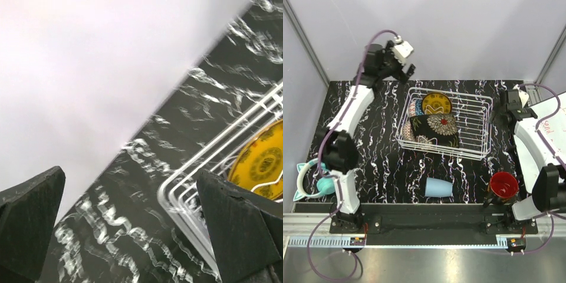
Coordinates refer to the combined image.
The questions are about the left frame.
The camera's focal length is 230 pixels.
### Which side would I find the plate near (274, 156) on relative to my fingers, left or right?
right

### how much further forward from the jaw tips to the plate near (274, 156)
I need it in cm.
10.9 cm

